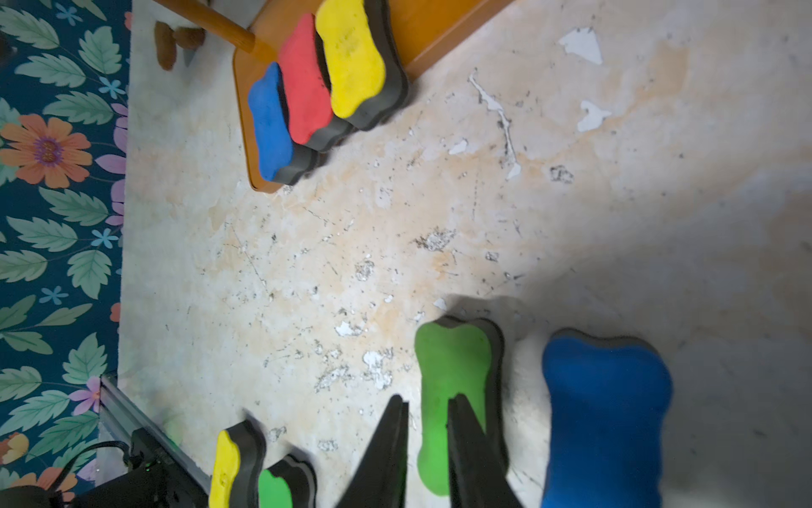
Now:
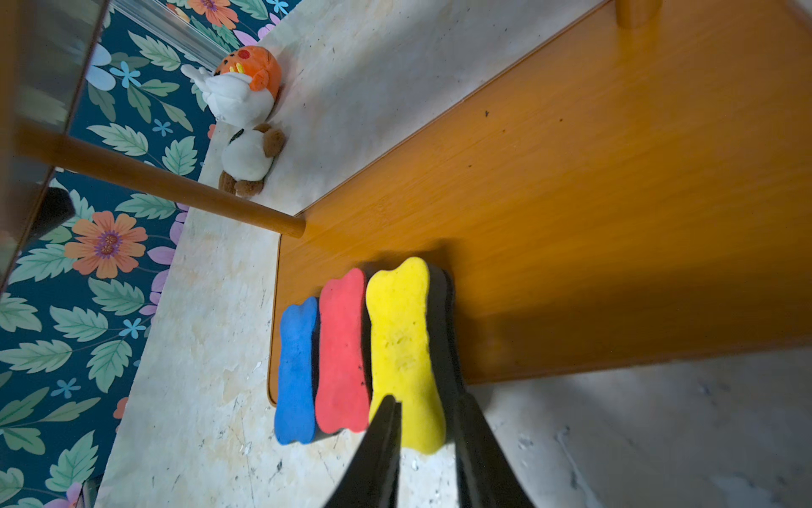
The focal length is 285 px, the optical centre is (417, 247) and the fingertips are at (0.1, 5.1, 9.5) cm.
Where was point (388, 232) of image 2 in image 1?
out of view
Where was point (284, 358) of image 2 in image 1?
[257, 122]
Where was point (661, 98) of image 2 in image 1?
out of view
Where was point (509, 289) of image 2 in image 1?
out of view
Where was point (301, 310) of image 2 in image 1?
[264, 79]
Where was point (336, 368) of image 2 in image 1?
[301, 93]
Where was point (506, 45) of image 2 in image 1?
out of view
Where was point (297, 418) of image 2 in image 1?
[277, 150]
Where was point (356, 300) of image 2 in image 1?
[308, 36]
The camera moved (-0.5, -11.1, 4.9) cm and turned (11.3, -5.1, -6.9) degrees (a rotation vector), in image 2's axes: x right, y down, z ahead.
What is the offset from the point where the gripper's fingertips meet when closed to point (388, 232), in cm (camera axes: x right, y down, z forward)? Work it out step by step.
In image 1: out of view, so can't triangulate
Estimated depth: about 17.2 cm
Right of the camera = (x - centre x) * depth / focal length = (388 - 417) * 17.2 / 285 = -1.8 cm
Down from the camera = (y - centre y) * depth / focal length = (232 - 247) * 17.2 / 285 = -0.9 cm
From the fingertips = (right, down, depth) - fingertips = (-1.8, -0.9, 17.2) - (0.1, 5.1, 9.5) = (-1.9, -6.0, 7.7) cm
Would the fingertips close on that exact spot? no
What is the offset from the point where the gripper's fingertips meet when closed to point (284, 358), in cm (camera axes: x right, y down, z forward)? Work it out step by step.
In image 1: (257, 122)
Lens distortion: small, but non-square pixels can throw off triangulation
Estimated depth: about 16.7 cm
Right of the camera: about -7.9 cm
Down from the camera: about 6.1 cm
From the fingertips = (right, down, depth) - fingertips = (-7.9, 6.1, 16.7) - (0.1, 5.1, 9.5) = (-8.0, 1.0, 7.2) cm
Would the fingertips close on that exact spot? no
